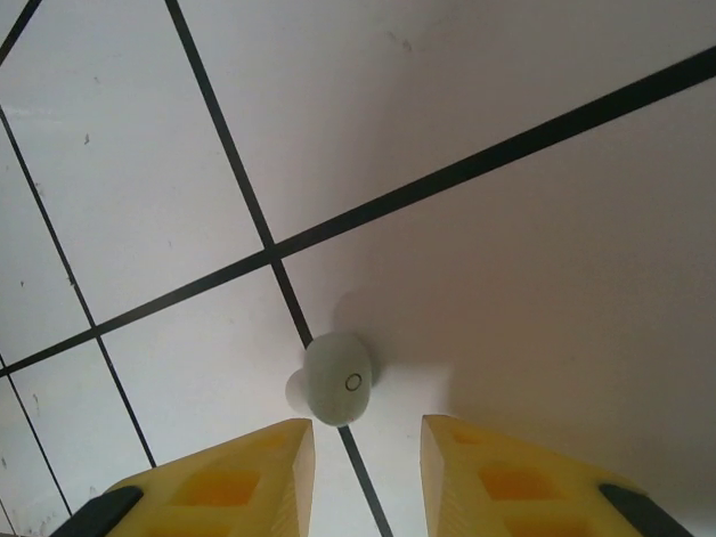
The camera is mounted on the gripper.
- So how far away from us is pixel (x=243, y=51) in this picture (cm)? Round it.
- 10 cm
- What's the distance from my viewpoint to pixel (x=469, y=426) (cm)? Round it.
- 8 cm
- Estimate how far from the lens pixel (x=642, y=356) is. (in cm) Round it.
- 8 cm
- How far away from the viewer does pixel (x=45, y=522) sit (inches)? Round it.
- 10 in
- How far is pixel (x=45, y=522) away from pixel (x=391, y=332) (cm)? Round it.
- 27 cm
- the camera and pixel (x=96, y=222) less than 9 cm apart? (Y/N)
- N
